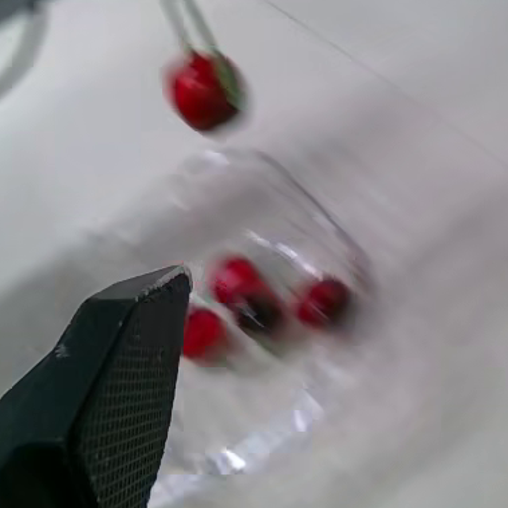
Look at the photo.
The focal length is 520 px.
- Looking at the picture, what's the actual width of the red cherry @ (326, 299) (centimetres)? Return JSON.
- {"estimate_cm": 2.6}
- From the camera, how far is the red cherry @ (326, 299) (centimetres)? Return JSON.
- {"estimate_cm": 28.7}
